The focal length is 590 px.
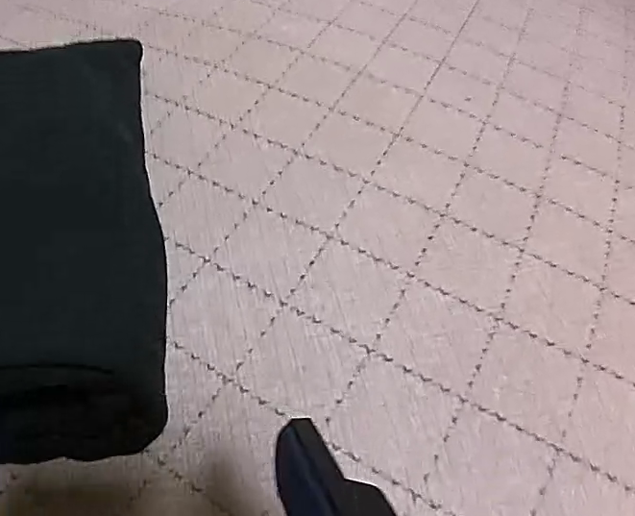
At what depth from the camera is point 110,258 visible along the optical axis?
0.167 metres

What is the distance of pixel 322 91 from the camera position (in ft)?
0.935

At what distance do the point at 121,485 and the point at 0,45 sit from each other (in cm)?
30.5

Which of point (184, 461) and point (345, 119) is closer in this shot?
point (184, 461)

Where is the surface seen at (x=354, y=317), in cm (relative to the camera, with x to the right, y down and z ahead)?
(1.3, 2.0, 20.0)

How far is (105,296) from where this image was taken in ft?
0.504

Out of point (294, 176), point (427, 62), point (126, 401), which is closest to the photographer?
point (126, 401)

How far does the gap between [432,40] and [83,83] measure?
19.8 centimetres

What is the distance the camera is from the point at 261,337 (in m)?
0.195

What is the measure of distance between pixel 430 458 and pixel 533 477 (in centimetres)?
3.3

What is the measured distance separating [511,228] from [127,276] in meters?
0.149

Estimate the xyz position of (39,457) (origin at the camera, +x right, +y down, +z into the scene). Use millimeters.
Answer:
(-82, 62, 158)

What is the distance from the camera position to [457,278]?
0.212 m

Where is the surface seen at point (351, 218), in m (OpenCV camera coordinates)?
(0.013, -0.015, 0.231)

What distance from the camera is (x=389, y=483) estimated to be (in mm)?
161

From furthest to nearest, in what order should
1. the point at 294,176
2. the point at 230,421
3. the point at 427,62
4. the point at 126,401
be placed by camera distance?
the point at 427,62 → the point at 294,176 → the point at 230,421 → the point at 126,401

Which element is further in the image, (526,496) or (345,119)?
(345,119)

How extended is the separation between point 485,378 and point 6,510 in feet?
0.508

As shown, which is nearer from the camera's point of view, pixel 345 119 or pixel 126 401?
pixel 126 401

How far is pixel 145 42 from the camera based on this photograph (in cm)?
31.7

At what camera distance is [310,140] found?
0.261 metres

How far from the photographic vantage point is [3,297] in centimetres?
14.4

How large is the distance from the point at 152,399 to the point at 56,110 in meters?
0.123
